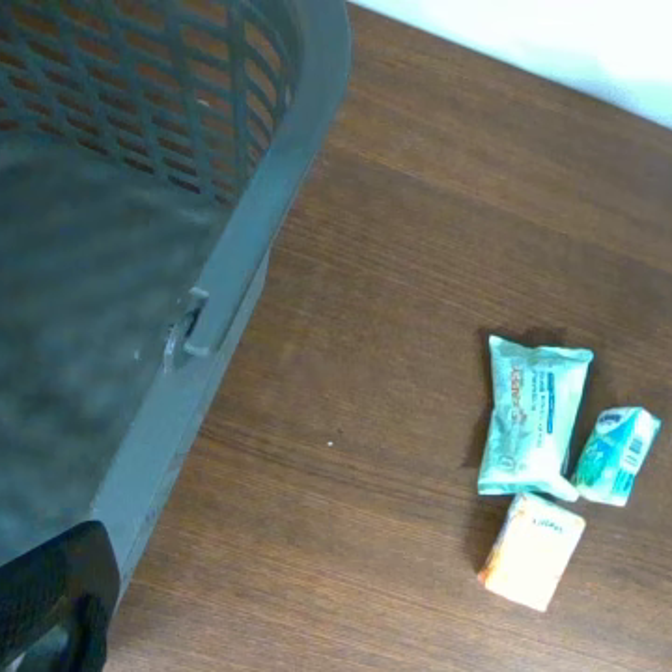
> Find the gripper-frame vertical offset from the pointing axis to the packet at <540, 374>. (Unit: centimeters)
down 17.0
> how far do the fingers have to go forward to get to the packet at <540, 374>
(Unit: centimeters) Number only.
35.8
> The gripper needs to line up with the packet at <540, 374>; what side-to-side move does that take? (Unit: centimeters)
right 9.7
